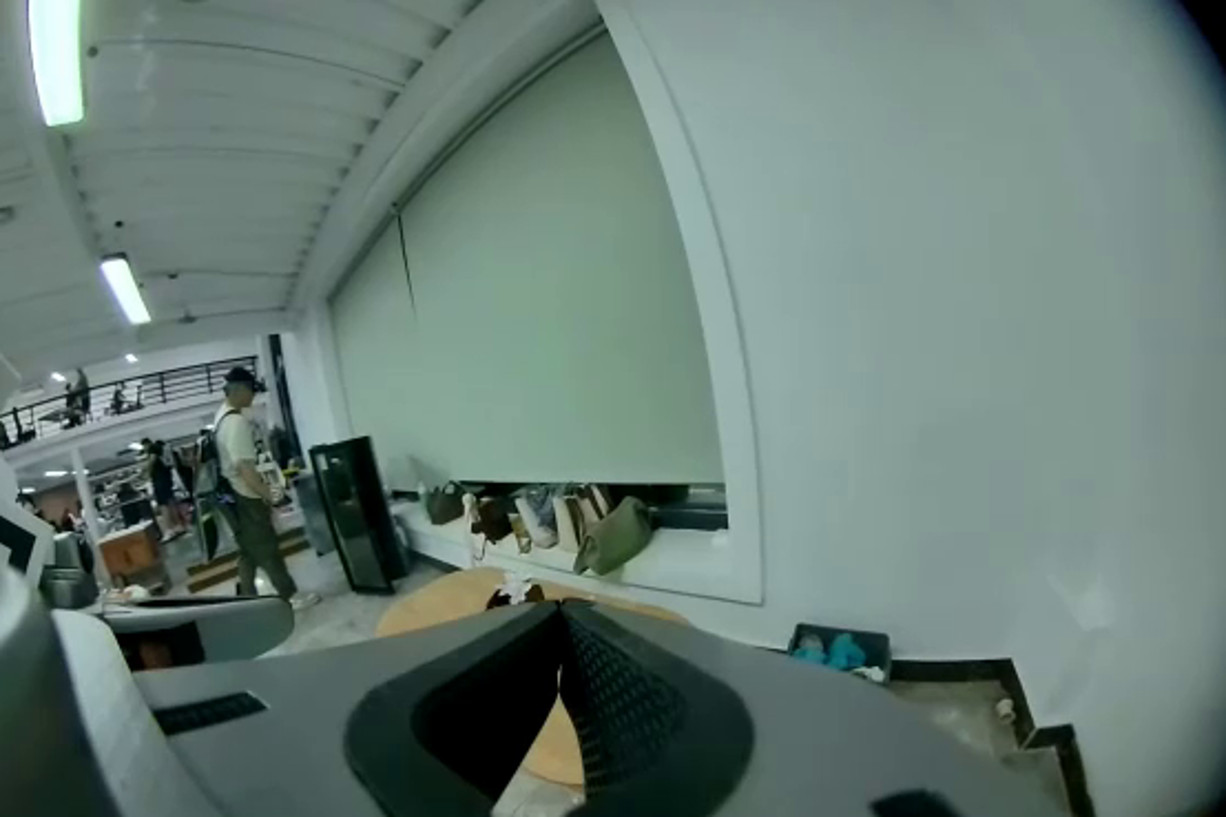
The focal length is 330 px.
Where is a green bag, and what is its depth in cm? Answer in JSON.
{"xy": [625, 530], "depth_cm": 119.8}
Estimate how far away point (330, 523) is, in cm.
190.6
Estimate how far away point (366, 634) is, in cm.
149.8
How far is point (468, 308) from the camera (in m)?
1.708
